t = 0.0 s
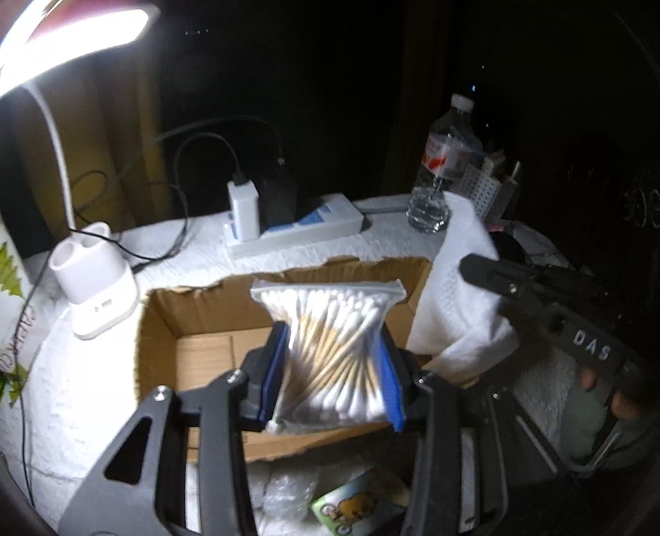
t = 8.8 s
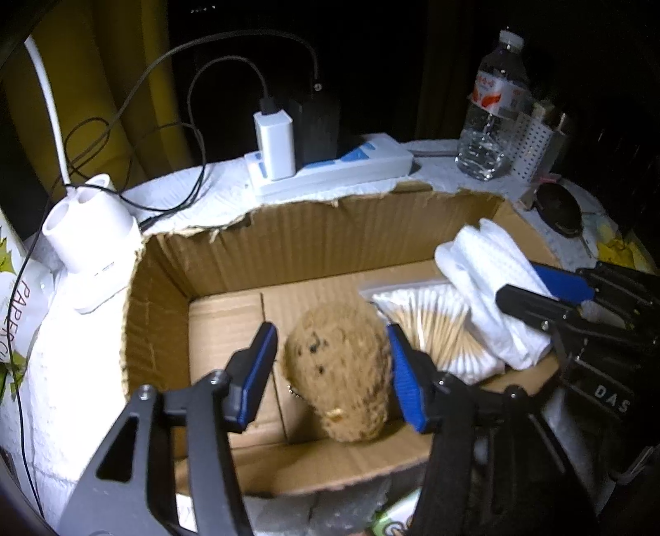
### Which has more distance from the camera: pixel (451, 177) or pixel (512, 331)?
pixel (451, 177)

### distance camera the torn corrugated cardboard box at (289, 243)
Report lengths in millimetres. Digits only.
150

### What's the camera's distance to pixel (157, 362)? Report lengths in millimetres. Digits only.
102

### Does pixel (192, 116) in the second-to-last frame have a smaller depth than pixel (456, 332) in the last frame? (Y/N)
N

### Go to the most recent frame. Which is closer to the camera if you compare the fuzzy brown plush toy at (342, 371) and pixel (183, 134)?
fuzzy brown plush toy at (342, 371)

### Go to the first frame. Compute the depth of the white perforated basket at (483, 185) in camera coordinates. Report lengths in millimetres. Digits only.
352

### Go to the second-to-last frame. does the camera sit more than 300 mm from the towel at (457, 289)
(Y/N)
N

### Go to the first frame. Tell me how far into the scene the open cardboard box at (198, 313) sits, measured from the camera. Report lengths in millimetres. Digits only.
189

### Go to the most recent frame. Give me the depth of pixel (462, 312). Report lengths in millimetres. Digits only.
128

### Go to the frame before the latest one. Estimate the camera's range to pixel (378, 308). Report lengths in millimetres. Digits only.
112

